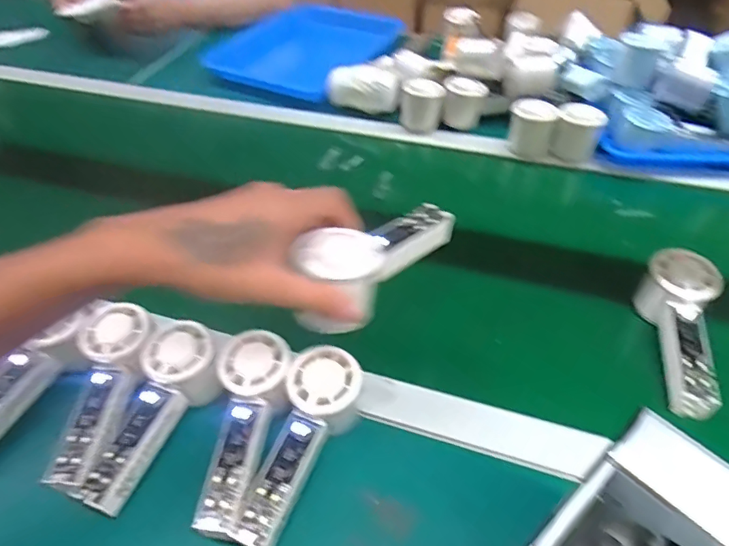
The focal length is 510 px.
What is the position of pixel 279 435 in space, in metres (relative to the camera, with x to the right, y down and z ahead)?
(-0.064, 0.122, 0.382)

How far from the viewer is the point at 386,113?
802 millimetres

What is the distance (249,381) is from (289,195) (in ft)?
0.518

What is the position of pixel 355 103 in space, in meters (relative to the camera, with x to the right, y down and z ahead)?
(-0.014, -0.260, 0.781)

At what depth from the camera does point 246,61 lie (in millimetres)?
1122

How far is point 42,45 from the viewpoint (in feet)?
4.376

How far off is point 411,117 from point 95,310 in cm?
52.7

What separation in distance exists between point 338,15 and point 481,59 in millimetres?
641

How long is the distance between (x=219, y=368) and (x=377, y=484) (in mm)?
161

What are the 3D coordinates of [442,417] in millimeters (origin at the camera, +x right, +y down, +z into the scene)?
(67, 124, 437)

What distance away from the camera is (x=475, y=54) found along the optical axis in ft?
2.489

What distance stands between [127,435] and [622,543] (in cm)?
34.3

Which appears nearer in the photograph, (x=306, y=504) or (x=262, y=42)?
(x=306, y=504)

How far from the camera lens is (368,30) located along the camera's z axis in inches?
52.37

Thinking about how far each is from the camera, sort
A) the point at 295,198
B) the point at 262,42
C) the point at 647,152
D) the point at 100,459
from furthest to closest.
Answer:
the point at 262,42
the point at 647,152
the point at 100,459
the point at 295,198

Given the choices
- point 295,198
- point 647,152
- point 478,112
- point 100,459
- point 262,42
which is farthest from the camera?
point 262,42

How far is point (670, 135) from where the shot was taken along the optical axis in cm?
67.6

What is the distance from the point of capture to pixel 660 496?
0.808ft

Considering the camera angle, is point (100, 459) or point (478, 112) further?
point (478, 112)

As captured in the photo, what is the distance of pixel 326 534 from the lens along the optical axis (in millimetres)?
411

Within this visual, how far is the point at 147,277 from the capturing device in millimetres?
296

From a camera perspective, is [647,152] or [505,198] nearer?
[647,152]

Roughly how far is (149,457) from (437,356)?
376mm
